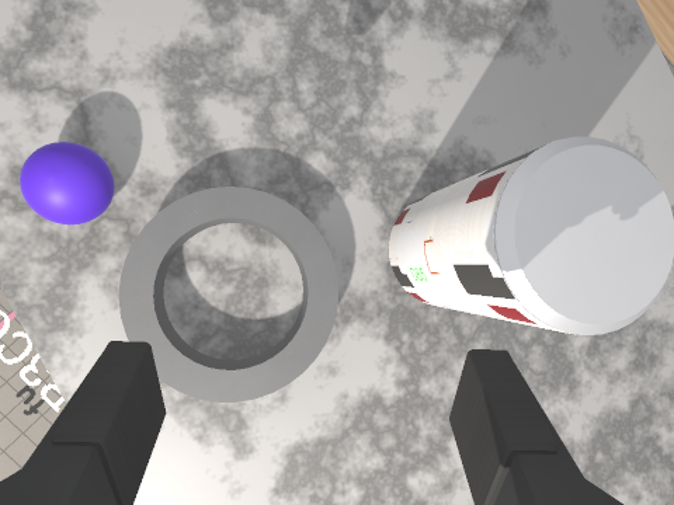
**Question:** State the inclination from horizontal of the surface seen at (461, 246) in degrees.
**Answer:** 90

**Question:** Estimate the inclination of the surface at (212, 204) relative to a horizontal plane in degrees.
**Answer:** 0

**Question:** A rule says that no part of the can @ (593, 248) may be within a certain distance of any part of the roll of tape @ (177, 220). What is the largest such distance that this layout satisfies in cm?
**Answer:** 3.5

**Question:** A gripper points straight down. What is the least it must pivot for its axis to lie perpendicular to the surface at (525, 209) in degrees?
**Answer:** 0

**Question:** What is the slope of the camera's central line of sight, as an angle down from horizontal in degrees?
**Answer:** 79

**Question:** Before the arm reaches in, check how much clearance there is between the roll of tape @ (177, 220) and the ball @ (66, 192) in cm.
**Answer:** 2.2

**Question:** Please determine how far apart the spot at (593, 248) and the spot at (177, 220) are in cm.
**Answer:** 17.6

